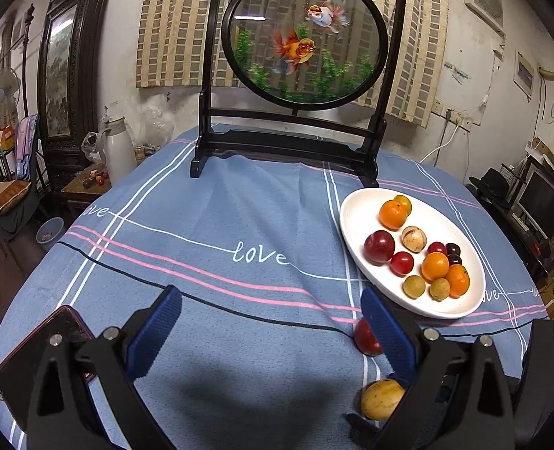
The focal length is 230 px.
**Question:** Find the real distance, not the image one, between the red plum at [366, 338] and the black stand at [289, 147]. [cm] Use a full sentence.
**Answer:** The Euclidean distance from the red plum at [366, 338] to the black stand at [289, 147] measures 37 centimeters.

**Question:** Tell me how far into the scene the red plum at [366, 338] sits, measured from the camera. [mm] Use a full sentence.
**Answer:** The depth of the red plum at [366, 338] is 164 millimeters.

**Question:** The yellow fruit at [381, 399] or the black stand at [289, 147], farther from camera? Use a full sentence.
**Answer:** Between the yellow fruit at [381, 399] and the black stand at [289, 147], the more distant from the lens is the black stand.

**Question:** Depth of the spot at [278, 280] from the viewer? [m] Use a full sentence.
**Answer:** Measured from the camera, the spot at [278, 280] is 0.22 meters away.

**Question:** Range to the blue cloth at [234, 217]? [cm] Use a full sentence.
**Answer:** The blue cloth at [234, 217] sits 30 centimeters from the camera.

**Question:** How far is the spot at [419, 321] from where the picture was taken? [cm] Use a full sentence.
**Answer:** The depth of the spot at [419, 321] is 20 centimeters.

